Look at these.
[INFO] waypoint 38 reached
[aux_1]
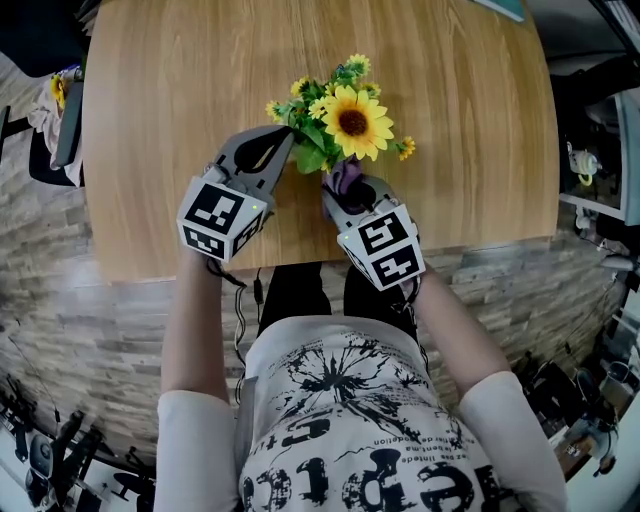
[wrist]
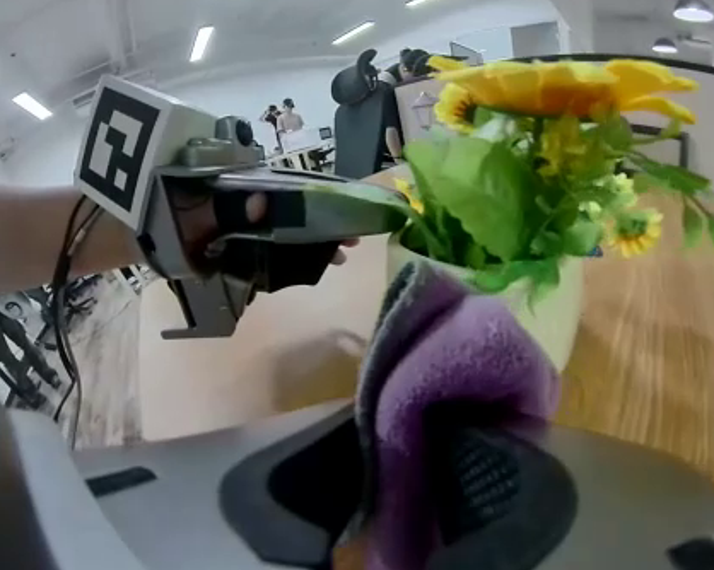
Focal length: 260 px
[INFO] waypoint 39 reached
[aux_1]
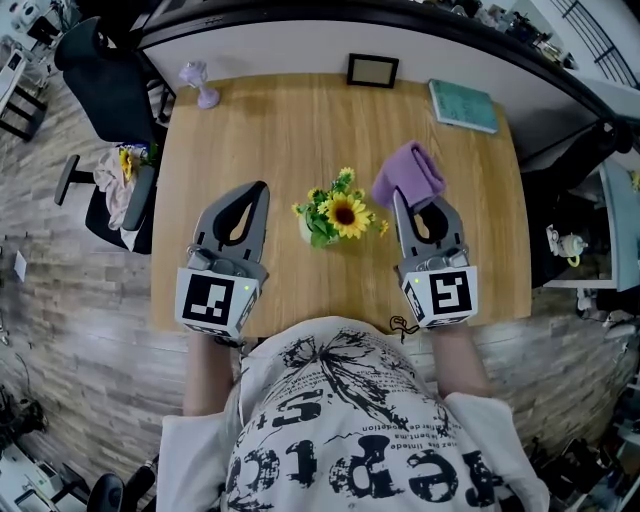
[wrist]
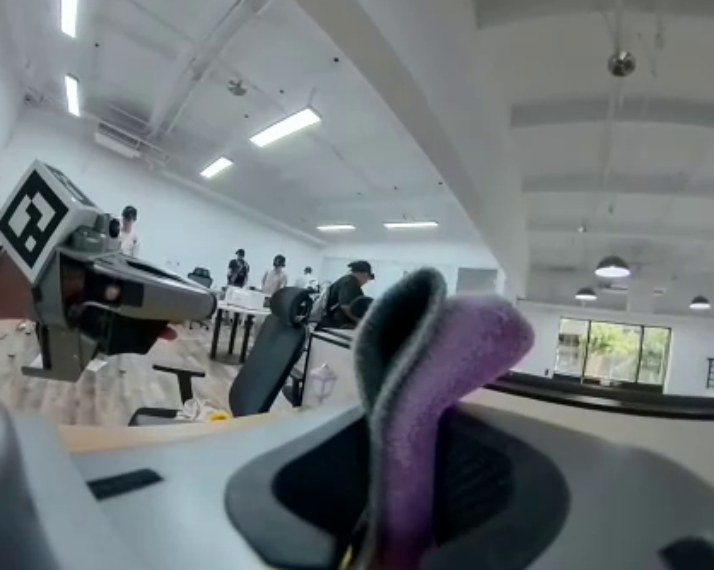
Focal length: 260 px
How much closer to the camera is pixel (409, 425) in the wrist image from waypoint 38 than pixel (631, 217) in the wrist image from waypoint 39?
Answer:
268.3 cm
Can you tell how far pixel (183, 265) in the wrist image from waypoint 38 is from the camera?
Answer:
11.7 cm
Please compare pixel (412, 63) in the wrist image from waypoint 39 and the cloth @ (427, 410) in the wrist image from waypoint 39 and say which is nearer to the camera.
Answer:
the cloth @ (427, 410) in the wrist image from waypoint 39
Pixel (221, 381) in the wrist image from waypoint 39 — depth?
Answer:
263.1 cm
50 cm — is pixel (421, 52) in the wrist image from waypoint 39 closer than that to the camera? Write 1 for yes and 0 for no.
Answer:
0
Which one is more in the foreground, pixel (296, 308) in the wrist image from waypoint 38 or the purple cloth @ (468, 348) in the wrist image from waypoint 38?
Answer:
the purple cloth @ (468, 348) in the wrist image from waypoint 38
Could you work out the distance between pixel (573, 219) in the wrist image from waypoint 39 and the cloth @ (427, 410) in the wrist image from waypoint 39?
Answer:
529.1 cm
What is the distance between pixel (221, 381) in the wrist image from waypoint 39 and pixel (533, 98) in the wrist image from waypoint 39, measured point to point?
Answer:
466.0 cm
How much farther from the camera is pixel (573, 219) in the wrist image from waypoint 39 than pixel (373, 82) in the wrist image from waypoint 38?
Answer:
278.5 cm
